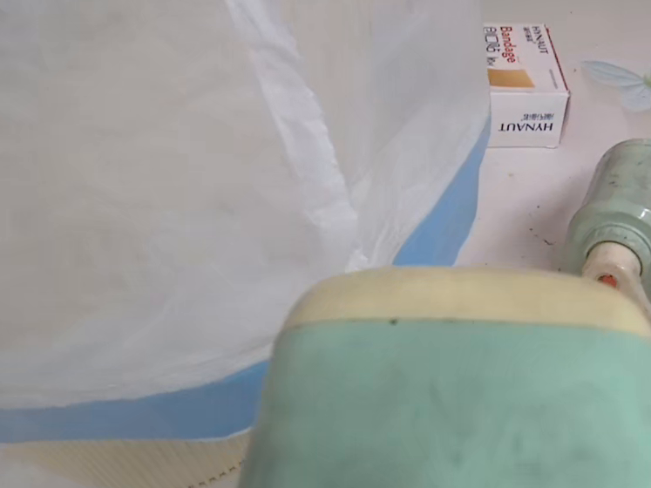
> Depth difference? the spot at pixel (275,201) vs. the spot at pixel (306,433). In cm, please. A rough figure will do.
8 cm
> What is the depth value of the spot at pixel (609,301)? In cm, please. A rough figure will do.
8 cm
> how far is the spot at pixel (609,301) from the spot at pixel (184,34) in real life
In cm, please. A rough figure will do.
9 cm
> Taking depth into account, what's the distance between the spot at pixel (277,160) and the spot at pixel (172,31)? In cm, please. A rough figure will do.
3 cm
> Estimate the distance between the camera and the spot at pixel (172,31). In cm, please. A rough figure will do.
13 cm
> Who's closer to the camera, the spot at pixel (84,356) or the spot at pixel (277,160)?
The spot at pixel (277,160)
